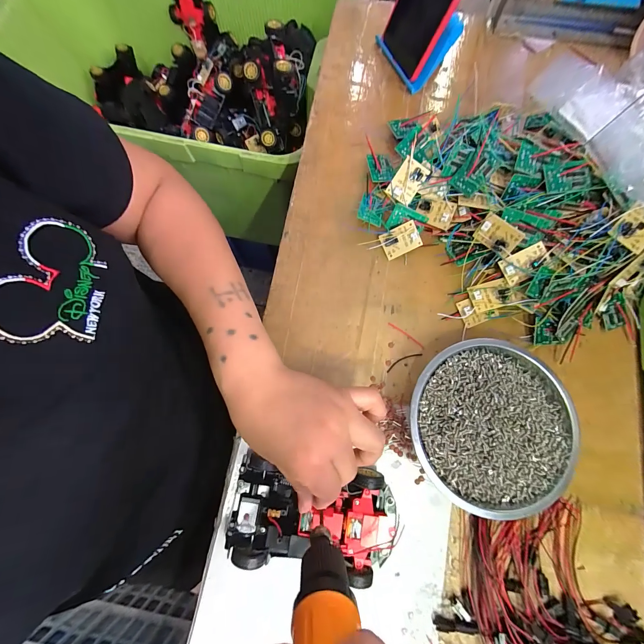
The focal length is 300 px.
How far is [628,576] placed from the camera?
0.277m

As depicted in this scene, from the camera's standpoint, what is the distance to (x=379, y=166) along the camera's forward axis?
34.9 cm

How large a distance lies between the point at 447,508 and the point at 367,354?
0.532 ft

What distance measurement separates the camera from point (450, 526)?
285mm

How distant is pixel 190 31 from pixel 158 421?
794 mm

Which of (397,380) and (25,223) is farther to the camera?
(397,380)

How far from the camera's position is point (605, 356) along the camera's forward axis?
323 mm

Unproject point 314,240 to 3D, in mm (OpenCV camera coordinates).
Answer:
(-8, -92, 341)

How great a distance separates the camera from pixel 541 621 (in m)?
0.264

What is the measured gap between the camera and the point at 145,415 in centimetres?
23.1

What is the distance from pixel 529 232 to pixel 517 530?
0.928 ft

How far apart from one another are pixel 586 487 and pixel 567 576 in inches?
3.20

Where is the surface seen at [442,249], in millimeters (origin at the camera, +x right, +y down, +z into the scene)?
(135, -82, 339)

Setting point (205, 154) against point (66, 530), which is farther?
point (205, 154)

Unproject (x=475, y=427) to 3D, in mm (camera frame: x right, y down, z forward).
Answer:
(134, 92, 264)

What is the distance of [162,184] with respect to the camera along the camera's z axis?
26.2 cm

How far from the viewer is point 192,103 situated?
1.671 feet

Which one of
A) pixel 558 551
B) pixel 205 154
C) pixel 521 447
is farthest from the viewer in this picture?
pixel 205 154

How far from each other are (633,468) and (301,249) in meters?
0.402

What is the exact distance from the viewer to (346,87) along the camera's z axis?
15.12 inches

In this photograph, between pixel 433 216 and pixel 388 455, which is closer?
pixel 388 455

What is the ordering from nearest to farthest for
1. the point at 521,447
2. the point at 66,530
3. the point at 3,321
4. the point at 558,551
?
the point at 3,321, the point at 66,530, the point at 521,447, the point at 558,551

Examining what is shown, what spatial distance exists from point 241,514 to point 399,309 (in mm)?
244
